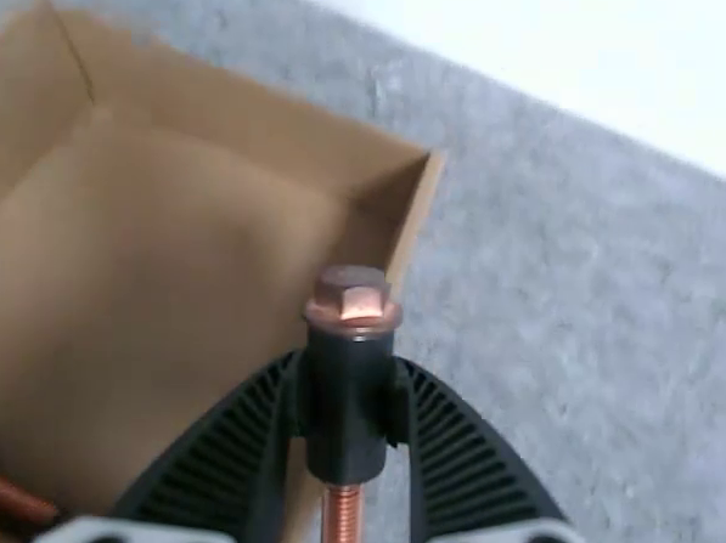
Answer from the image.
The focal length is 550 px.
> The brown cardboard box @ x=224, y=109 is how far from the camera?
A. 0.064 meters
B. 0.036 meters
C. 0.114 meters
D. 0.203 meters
D
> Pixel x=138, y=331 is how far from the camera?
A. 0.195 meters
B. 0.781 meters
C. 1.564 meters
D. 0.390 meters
A
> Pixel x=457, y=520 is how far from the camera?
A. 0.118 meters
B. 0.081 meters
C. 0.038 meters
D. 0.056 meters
B
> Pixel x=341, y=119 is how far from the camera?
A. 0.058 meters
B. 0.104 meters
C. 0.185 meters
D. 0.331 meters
C
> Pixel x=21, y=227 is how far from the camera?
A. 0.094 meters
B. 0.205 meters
B
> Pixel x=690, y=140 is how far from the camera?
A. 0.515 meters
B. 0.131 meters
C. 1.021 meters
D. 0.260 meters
D
